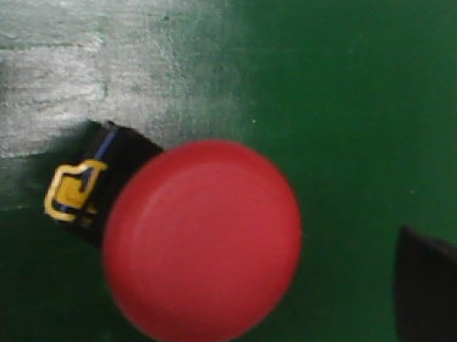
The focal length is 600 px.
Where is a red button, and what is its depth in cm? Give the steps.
Location: (201, 246)
Edge pixels: (127, 318), (277, 168)
Size in pixels = sqrt((277 - 127)^2 + (318 - 168)^2) = 212 px
Actual size ≈ 4.9 cm
Distance = focal length * actual size / size in pixels = 600 * 4.9 / 212 = 13.9 cm
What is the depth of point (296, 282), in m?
0.202
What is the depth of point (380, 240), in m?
0.212
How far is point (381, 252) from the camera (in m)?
0.213
